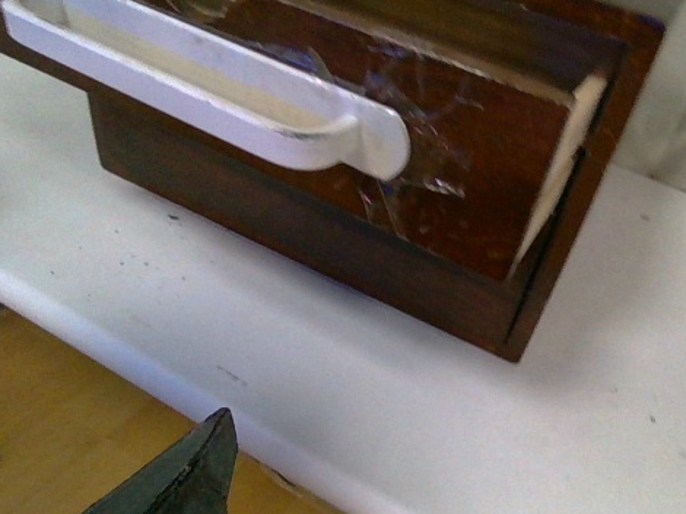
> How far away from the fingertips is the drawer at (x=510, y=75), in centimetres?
14.1 centimetres
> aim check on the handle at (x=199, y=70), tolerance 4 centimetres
no
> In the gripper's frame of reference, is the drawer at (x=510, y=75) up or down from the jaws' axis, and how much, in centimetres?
3.5 centimetres up
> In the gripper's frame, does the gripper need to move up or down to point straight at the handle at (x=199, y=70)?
up
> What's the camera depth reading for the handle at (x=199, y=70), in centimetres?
24.2 centimetres
